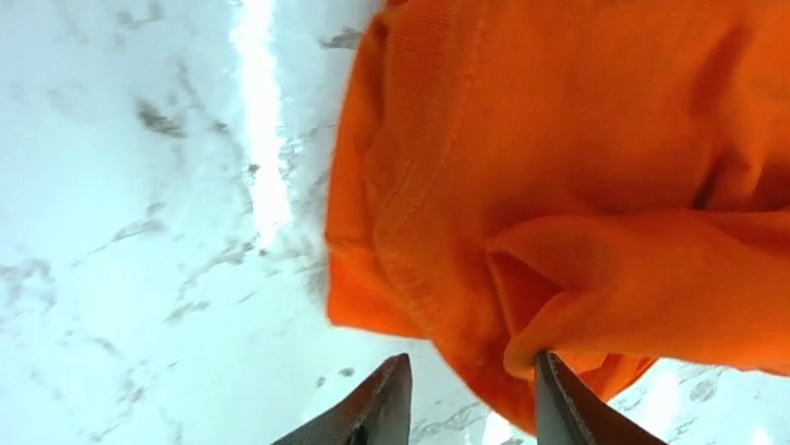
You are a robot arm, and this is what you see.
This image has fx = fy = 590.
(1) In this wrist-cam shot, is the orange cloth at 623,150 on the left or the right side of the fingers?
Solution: right
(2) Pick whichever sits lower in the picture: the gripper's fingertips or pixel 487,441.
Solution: Pixel 487,441 is lower in the picture.
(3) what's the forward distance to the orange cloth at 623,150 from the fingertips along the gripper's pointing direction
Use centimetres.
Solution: 5.7 cm along the approach axis.
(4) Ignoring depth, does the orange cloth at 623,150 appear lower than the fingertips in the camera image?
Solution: No.
